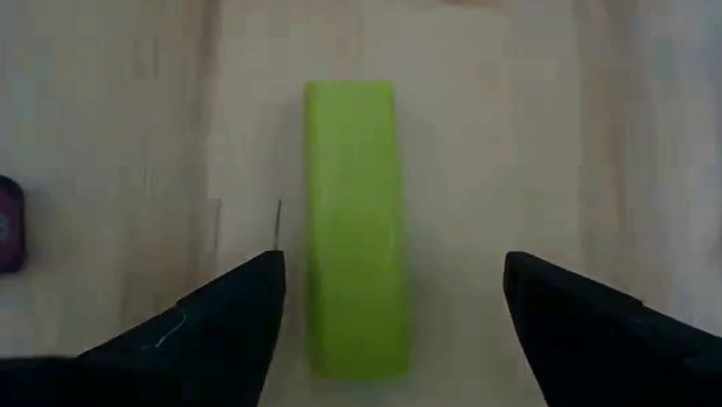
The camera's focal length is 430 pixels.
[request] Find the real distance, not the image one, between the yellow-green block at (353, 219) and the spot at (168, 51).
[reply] 73 millimeters
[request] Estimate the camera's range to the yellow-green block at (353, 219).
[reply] 106 millimeters
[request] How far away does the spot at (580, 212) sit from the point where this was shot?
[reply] 128 millimeters
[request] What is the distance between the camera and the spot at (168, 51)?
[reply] 122 millimeters
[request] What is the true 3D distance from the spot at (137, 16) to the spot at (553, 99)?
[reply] 126 millimeters
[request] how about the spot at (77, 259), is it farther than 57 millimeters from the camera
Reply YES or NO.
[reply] YES
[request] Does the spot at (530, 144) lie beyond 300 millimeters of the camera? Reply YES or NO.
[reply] NO
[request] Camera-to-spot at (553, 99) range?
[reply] 133 millimeters
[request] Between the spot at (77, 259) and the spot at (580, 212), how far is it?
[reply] 140 millimeters
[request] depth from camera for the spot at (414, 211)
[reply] 123 millimeters
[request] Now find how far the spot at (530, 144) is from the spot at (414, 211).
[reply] 41 millimeters
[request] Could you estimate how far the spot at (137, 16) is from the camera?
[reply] 122 millimeters
